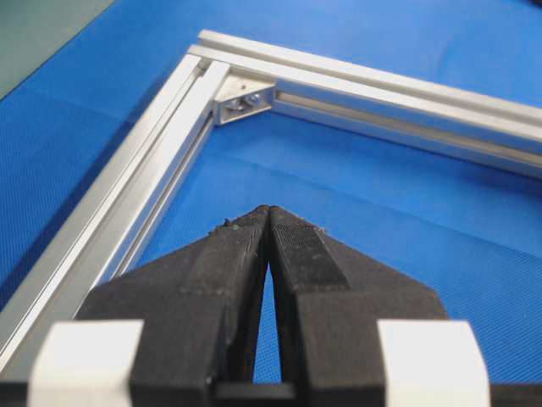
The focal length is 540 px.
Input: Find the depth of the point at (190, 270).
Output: Depth: 88 mm.
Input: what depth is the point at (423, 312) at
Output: Roughly 72 mm.
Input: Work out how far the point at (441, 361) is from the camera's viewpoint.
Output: Close to 65 mm.
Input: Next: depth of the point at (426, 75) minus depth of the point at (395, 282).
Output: by 291 mm
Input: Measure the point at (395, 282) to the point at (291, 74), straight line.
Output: That's roughly 254 mm.
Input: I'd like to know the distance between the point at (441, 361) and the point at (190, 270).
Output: Roughly 41 mm in a straight line.
